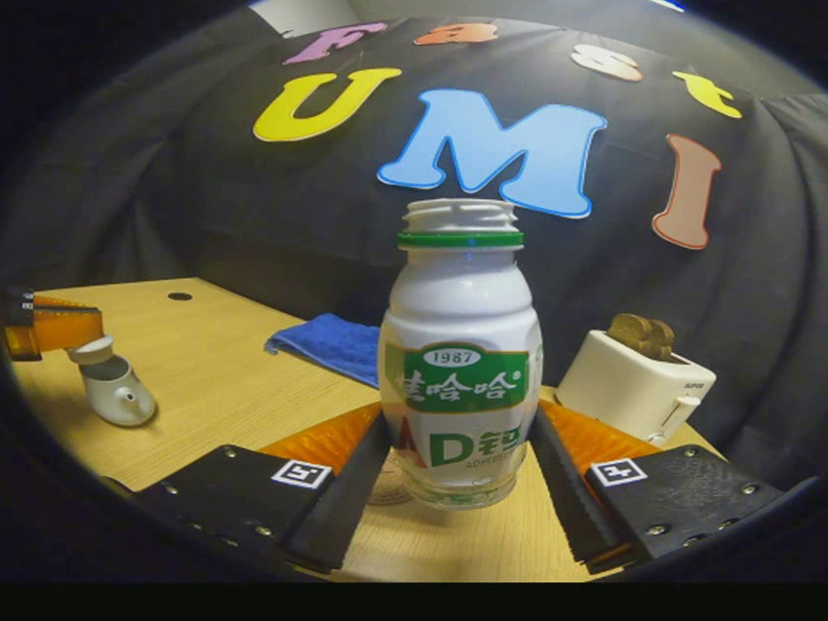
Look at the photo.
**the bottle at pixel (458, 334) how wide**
around 5.6 cm

